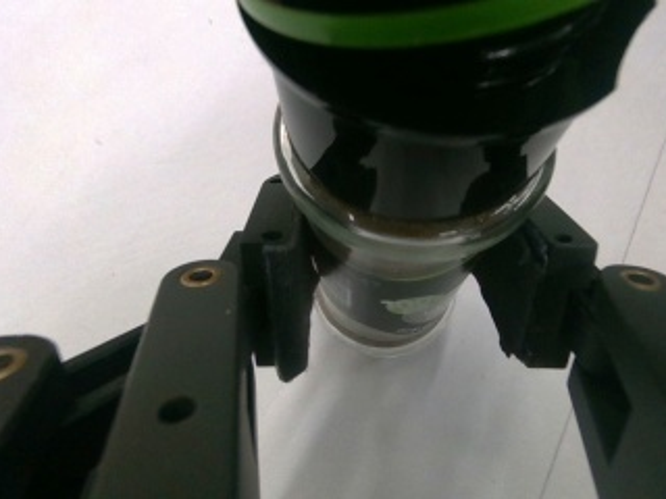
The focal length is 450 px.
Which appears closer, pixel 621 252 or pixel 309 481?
pixel 309 481

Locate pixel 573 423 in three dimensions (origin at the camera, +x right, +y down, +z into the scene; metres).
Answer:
(0.071, 0.052, 0.128)

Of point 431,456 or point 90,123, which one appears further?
point 90,123

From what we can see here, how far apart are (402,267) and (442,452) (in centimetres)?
8.8

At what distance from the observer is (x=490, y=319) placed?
0.143m

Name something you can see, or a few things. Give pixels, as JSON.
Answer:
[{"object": "dark glass jar", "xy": [415, 156]}]

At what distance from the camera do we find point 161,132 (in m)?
0.182

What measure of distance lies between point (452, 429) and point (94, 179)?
15.2cm

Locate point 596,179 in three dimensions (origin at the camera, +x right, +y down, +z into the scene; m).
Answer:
(0.100, -0.027, 0.164)

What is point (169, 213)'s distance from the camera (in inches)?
6.55

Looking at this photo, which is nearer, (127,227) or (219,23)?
(127,227)

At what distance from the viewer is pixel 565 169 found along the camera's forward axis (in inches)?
6.55

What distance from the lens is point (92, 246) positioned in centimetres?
16.2

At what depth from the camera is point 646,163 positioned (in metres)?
0.166

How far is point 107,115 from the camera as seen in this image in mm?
186

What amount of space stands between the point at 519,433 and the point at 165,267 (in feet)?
0.409

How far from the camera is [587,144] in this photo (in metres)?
0.171

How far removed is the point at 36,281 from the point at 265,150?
3.53 inches
